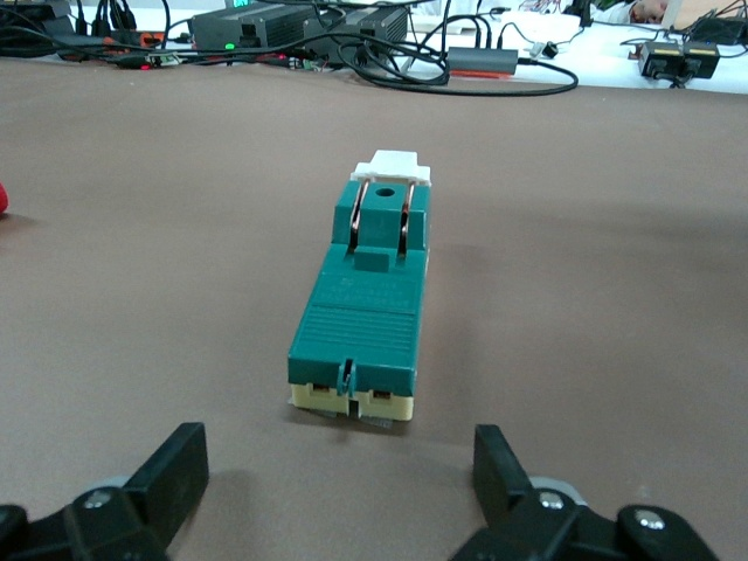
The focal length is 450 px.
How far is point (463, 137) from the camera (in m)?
0.407
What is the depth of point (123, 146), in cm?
38.6
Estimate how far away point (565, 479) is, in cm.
14.7
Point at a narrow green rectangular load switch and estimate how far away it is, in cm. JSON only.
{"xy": [354, 347], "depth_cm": 15.6}
